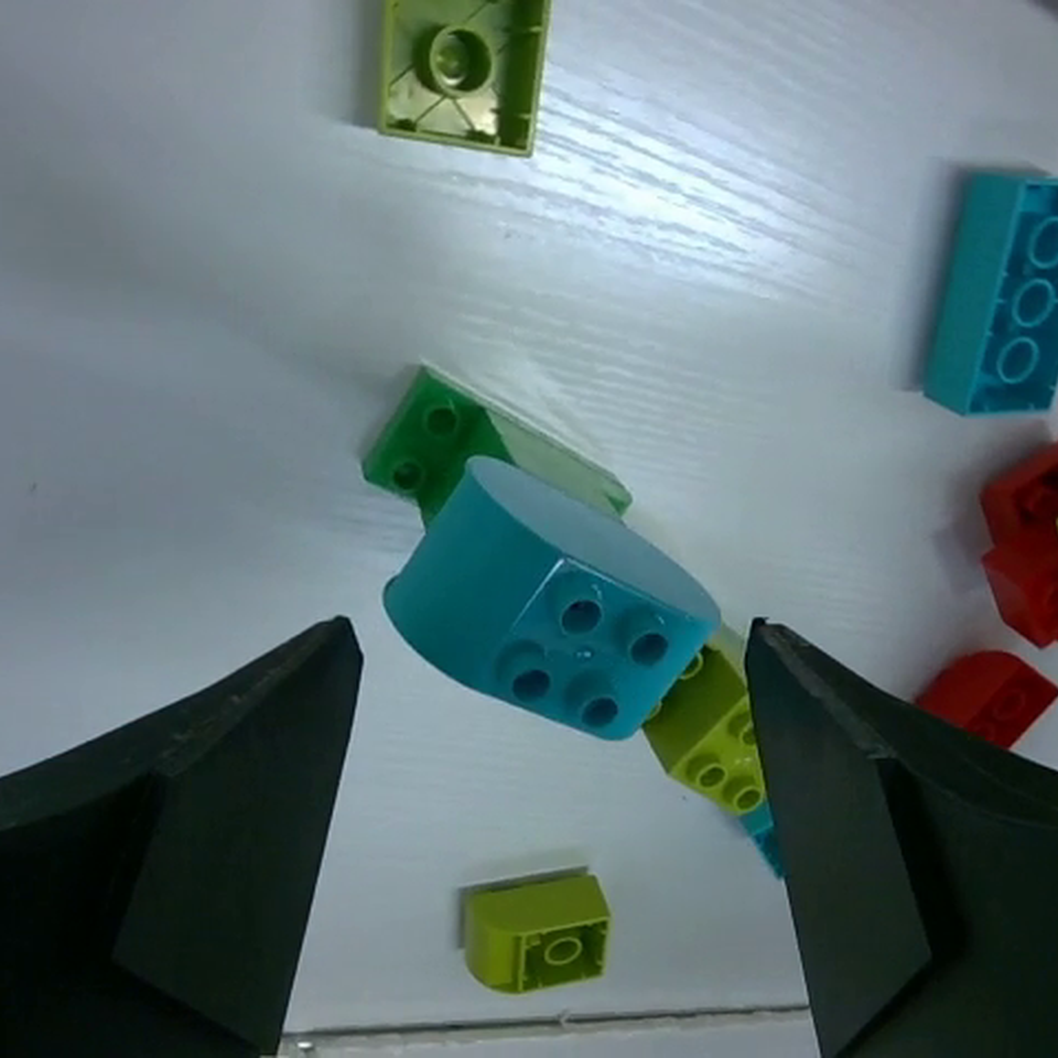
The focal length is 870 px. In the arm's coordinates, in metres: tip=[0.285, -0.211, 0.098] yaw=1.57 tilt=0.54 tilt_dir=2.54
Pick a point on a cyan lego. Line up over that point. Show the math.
Cyan lego: at (527, 596)
Going straight down, the gripper lands at: (548, 637)
Offset right in the image ~ -0.004 m
Offset up in the image ~ 0.010 m
Image right, in the arm's axes = (cos(yaw), sin(yaw)) = (cos(1.57), sin(1.57)) = (0.001, 1.000)
Image up, in the arm's axes = (-sin(yaw), cos(yaw)) = (-1.000, 0.001)
Move = offset right * image right + offset up * image up = -0.004 * (0.001, 1.000) + 0.010 * (-1.000, 0.001) = (-0.010, -0.004) m
New position = tip + move = (0.285, -0.211) + (-0.010, -0.004) = (0.275, -0.215) m
Distance to move = sqrt((-0.010)**2 + (-0.004)**2) = 0.011 m
Lined up already (within 0.02 m)? 0.011 < 0.02, so yes
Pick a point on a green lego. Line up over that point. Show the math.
Green lego: at (463, 60)
Going straight down, the gripper lands at: (548, 637)
Offset right in the image ~ 0.005 m (as if seen from straight overhead; perspective puts the point's pixel left of the landing spot)
Offset up in the image ~ 0.093 m
Image right, in the arm's axes = (cos(yaw), sin(yaw)) = (cos(1.57), sin(1.57)) = (0.001, 1.000)
Image up, in the arm's axes = (-sin(yaw), cos(yaw)) = (-1.000, 0.001)
Move = offset right * image right + offset up * image up = 0.005 * (0.001, 1.000) + 0.093 * (-1.000, 0.001) = (-0.093, 0.005) m
New position = tip + move = (0.285, -0.211) + (-0.093, 0.005) = (0.192, -0.206) m
Distance to move = sqrt((-0.093)**2 + 0.005**2) = 0.093 m
Lined up already (within 0.02 m)? 0.093 >= 0.02, so no
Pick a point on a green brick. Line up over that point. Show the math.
Green brick: at (532, 935)
Going straight down, the gripper lands at: (548, 637)
Offset right in the image ~ 0.014 m
Offset up in the image ~ -0.170 m
Image right, in the arm's axes = (cos(yaw), sin(yaw)) = (cos(1.57), sin(1.57)) = (0.001, 1.000)
Image up, in the arm's axes = (-sin(yaw), cos(yaw)) = (-1.000, 0.001)
Move = offset right * image right + offset up * image up = 0.014 * (0.001, 1.000) + (-0.170) * (-1.000, 0.001) = (0.170, 0.014) m
New position = tip + move = (0.285, -0.211) + (0.170, 0.014) = (0.455, -0.197) m
Distance to move = sqrt(0.170**2 + 0.014**2) = 0.171 m
Lined up already (within 0.02 m)? 0.171 >= 0.02, so no
